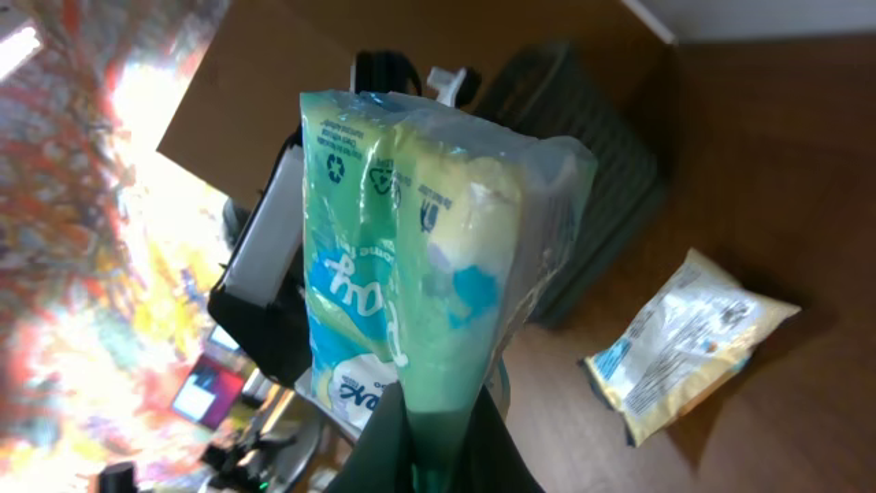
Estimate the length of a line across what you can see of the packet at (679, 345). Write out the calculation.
Actual span ~ 18.5 cm
Opposite edges: (616, 410), (739, 285)
Span in pixels = sqrt((739 - 616)**2 + (410 - 285)**2) = 175 px
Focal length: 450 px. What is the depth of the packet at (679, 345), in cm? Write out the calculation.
Distance from the camera = focal length * actual span / span in pixels = 450 * 18.5 / 175 = 47.6 cm
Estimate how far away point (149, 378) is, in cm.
307.3
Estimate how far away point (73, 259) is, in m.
2.896
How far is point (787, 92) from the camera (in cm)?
59.0
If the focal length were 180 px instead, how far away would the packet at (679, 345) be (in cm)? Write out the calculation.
Distance from the camera = focal length * actual span / span in pixels = 180 * 18.5 / 175 = 19.0 cm
